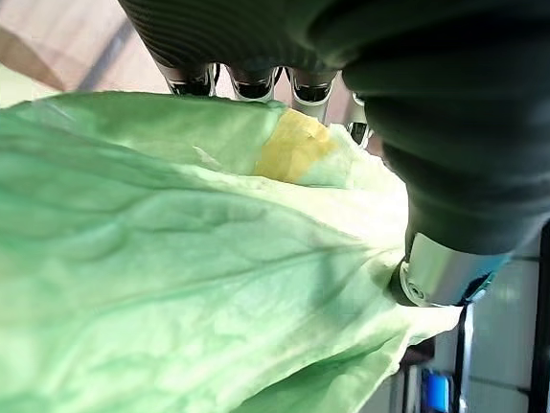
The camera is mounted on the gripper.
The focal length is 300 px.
What distance separates the spot at column 44, row 328 from the spot at column 96, row 355 (mm)? Answer: ~14 mm
Could you estimate how far the spot at column 401, row 261 is from the camera (mm)? Answer: ~98 mm
Which is closer to the camera if you compare the spot at column 96, row 355 and the spot at column 252, row 241? Answer: the spot at column 96, row 355
From where this photo was taken, how far away is the spot at column 275, row 236 (mm)? Answer: ~101 mm
Camera-to-spot at column 103, row 230 range (mm)? Answer: ~86 mm
what is distance of the spot at column 44, row 328 to the camera
Use mm. Answer: ~73 mm
Less than 130 mm from the camera: is that where the spot at column 24, row 6 is? (Y/N) Answer: N
What is the Euclidean distance between the spot at column 103, row 230 and the spot at column 24, row 6 (mm)? Answer: ~210 mm
